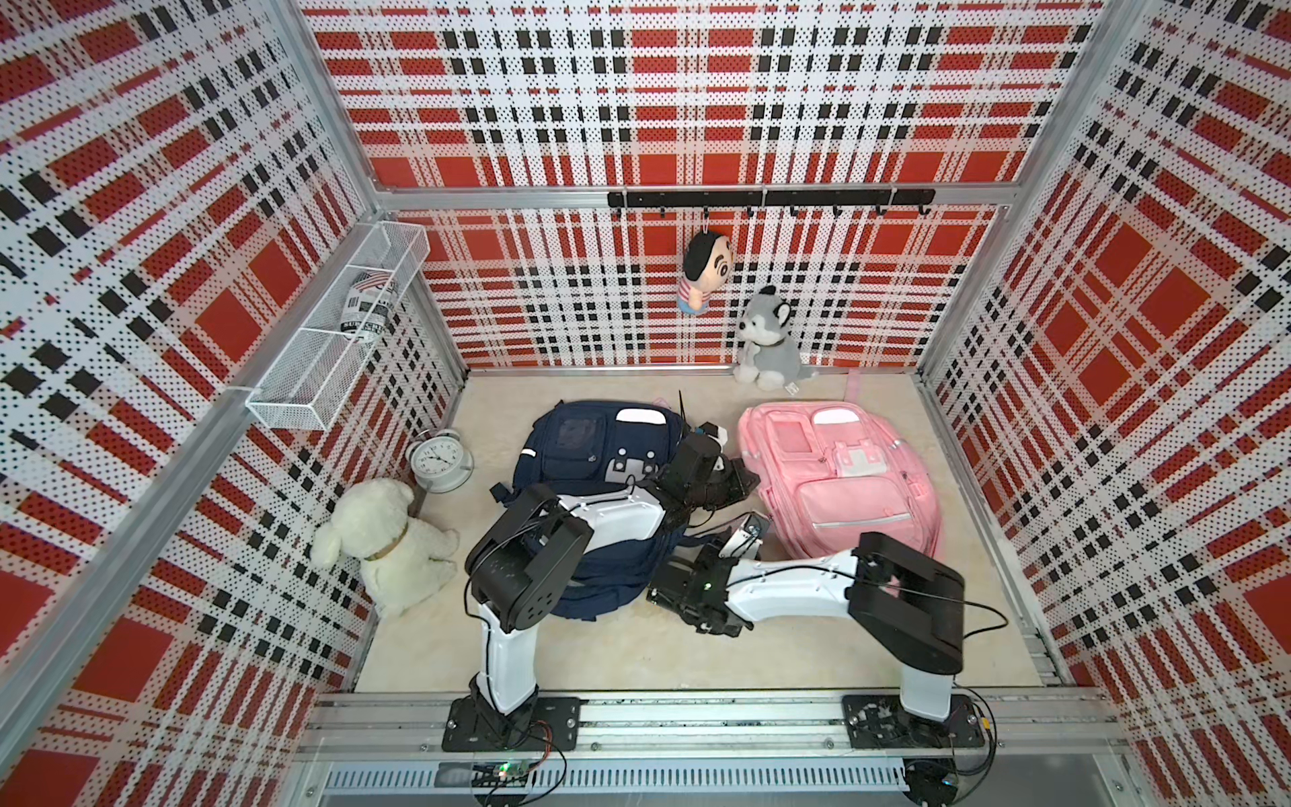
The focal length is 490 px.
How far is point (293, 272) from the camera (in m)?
0.743
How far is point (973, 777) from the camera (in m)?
0.703
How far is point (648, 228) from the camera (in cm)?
99.0
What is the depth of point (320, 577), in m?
0.785
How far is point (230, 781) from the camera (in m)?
0.625
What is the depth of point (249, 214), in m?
0.663
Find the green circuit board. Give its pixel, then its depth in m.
(512, 771), 0.705 m
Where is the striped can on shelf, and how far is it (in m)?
(370, 300), 0.763 m
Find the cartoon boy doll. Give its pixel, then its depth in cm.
(707, 257), 92.1 cm
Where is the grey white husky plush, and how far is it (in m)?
(767, 348), 1.115 m
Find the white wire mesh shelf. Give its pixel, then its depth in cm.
(304, 388), 69.4 cm
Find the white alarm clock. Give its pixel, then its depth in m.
(442, 463), 1.012 m
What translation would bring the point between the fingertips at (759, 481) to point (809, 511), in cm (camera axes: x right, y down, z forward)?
8.7, 5.2, -1.7
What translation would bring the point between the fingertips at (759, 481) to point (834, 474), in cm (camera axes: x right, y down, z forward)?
15.9, -0.5, 6.5
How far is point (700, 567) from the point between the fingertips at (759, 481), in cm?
20.0
